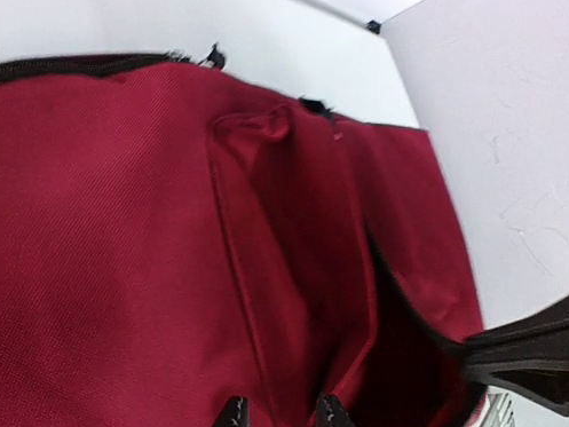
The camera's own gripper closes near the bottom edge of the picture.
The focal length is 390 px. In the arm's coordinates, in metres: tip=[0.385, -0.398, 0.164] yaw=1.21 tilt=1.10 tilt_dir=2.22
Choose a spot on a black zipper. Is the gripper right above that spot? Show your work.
Black zipper: pixel (93, 65)
Where the gripper would land: (158, 389)
Offset right in the picture ≈ -0.058 m
Offset up in the picture ≈ 0.125 m
Picture right, in the arm's axes = (cos(yaw), sin(yaw)) = (cos(1.21), sin(1.21)) = (0.353, 0.936)
Picture up, in the arm's axes = (-sin(yaw), cos(yaw)) = (-0.936, 0.353)
Move = offset right × picture right + offset up × picture up = -0.058 × (0.353, 0.936) + 0.125 × (-0.936, 0.353) = (-0.137, -0.010) m
New position = tip + move = (0.385, -0.398) + (-0.137, -0.010) = (0.248, -0.408) m
Distance to move = √((-0.137)² + (-0.010)²) = 0.137 m
Lined up (within 0.02 m)? 0.137 ≥ 0.02, so no
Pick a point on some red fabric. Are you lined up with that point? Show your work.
Red fabric: pixel (151, 254)
Where the gripper would land: (158, 389)
Offset right in the picture ≈ -0.010 m
Offset up in the picture ≈ 0.055 m
Picture right, in the arm's axes = (cos(yaw), sin(yaw)) = (cos(1.21), sin(1.21)) = (0.353, 0.936)
Picture up, in the arm's axes = (-sin(yaw), cos(yaw)) = (-0.936, 0.353)
Move = offset right × picture right + offset up × picture up = -0.010 × (0.353, 0.936) + 0.055 × (-0.936, 0.353) = (-0.055, 0.010) m
New position = tip + move = (0.385, -0.398) + (-0.055, 0.010) = (0.330, -0.388) m
Distance to move = √((-0.055)² + 0.010²) = 0.056 m
Lined up (within 0.02 m)? 0.056 ≥ 0.02, so no
